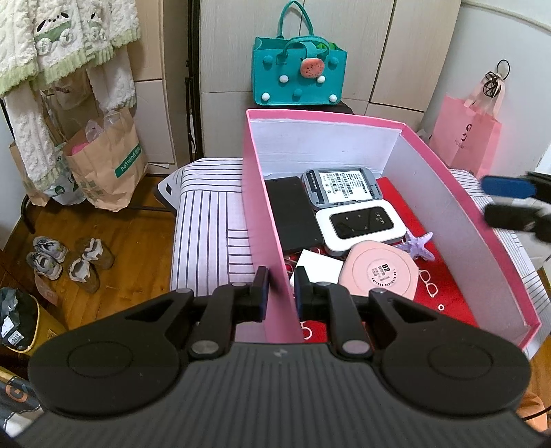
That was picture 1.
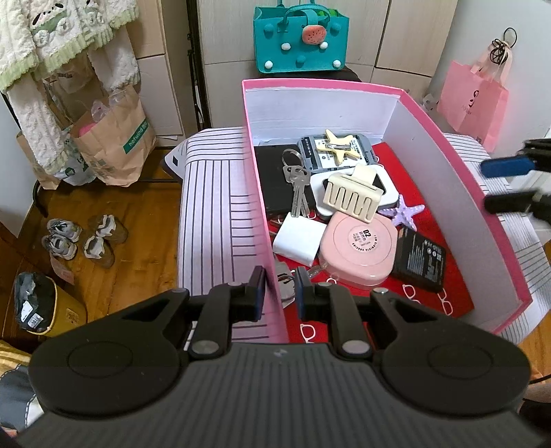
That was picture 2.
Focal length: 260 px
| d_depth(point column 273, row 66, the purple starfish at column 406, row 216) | 48.3 cm |
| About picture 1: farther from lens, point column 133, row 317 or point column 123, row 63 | Point column 123, row 63 |
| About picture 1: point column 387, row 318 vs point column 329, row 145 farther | Point column 329, row 145 |
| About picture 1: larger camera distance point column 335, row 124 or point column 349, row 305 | Point column 335, row 124 |
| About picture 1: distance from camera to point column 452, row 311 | 20.0 cm |
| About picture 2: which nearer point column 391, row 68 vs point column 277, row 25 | Point column 277, row 25 |
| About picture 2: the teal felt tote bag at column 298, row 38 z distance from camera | 66.0 cm |
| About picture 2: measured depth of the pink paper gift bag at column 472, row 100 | 70.2 cm |
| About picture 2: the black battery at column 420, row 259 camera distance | 21.2 cm |
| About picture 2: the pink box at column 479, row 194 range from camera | 18.8 cm |
